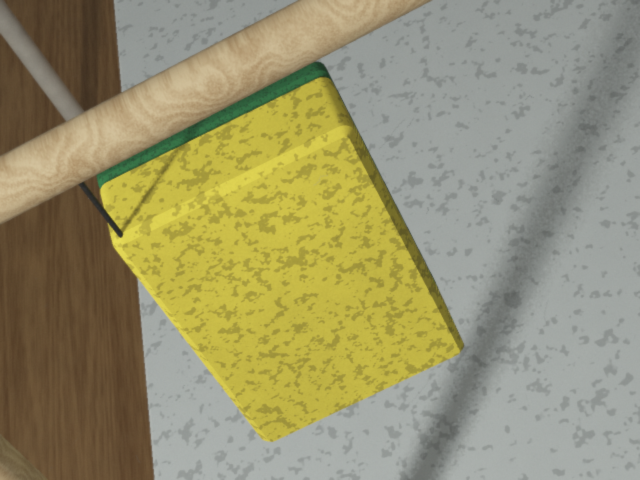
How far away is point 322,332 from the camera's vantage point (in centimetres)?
40.1

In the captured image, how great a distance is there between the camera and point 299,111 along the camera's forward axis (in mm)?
361

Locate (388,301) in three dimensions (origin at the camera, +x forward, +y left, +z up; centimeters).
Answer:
(39.9, -1.9, -1.7)

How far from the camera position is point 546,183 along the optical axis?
698 mm

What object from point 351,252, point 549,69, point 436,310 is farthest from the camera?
point 549,69

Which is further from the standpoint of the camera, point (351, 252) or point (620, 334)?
point (620, 334)

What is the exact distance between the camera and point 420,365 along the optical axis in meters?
0.42

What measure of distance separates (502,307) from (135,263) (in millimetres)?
328

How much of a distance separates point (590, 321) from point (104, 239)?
49.38 inches

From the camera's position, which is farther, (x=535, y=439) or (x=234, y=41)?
(x=535, y=439)

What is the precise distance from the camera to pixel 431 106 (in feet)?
2.49

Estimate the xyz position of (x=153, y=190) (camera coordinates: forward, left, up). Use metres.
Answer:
(0.362, 0.042, 0.013)

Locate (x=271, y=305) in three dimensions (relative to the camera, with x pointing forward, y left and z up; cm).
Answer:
(38.7, 1.3, -1.8)

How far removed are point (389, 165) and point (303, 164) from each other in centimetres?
39.2

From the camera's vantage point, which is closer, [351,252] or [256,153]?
[256,153]

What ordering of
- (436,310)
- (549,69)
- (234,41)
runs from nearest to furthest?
1. (234,41)
2. (436,310)
3. (549,69)

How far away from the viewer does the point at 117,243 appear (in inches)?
14.09

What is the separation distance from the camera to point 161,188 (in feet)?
1.19

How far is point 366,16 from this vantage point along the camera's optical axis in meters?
0.32

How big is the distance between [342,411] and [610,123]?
198mm

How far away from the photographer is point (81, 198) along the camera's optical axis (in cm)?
189.3

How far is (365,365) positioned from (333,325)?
0.074 feet

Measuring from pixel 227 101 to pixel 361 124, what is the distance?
44.5 cm
